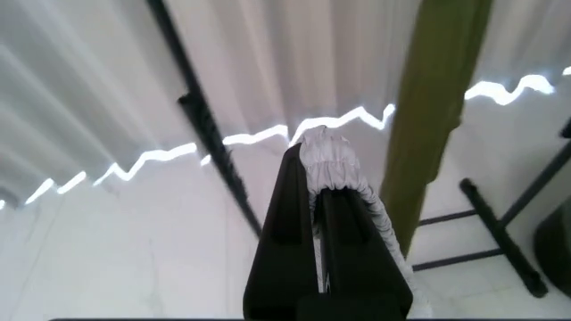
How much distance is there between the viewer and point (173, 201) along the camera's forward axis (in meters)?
1.182

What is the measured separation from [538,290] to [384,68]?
840mm

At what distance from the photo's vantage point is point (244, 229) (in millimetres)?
1060

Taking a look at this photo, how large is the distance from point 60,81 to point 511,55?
5.796 feet

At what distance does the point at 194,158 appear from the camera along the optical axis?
132.0cm

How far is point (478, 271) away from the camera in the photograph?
828 mm

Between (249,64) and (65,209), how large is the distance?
3.309 feet

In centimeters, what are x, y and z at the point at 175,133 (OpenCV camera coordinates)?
(-47.9, -13.2, 128.2)

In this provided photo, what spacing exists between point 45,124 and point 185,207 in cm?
62.4

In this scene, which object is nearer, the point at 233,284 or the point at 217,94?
the point at 233,284

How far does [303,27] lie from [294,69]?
0.163 m

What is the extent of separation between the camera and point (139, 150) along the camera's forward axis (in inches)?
52.87

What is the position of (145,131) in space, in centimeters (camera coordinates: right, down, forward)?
(-60.3, -13.9, 126.7)

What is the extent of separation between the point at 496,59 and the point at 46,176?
6.654 ft

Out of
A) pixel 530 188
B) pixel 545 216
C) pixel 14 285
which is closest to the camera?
pixel 530 188

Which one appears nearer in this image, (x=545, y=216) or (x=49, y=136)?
(x=545, y=216)

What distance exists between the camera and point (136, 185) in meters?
1.266

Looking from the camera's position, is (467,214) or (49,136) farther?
(49,136)

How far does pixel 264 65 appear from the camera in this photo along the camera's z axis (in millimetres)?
1084

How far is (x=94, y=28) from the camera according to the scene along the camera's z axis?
0.910 m

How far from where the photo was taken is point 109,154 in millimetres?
1252

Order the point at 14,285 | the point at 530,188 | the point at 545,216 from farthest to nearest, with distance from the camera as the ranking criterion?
1. the point at 14,285
2. the point at 545,216
3. the point at 530,188

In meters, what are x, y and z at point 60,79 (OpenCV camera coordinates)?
(-0.788, -0.296, 1.011)
